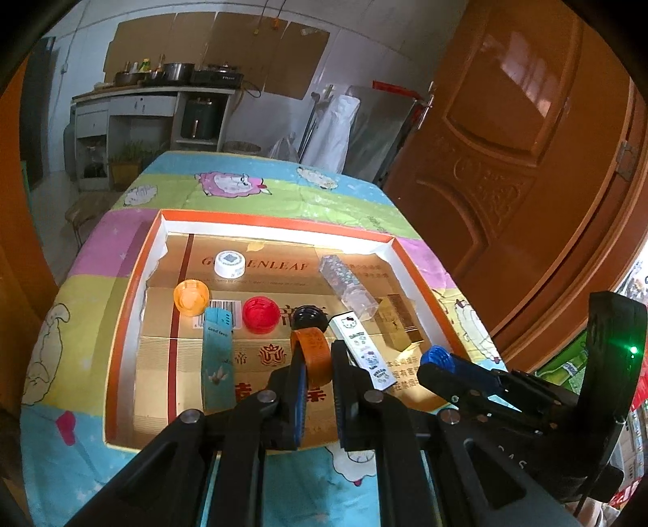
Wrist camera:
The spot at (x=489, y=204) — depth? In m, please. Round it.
~0.56 m
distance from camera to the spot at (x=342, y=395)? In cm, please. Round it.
~8 cm
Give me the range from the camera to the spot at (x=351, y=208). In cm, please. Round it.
~44 cm
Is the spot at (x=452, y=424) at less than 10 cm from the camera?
yep
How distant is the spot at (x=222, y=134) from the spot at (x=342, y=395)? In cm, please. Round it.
~170 cm
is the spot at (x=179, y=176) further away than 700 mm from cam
nope
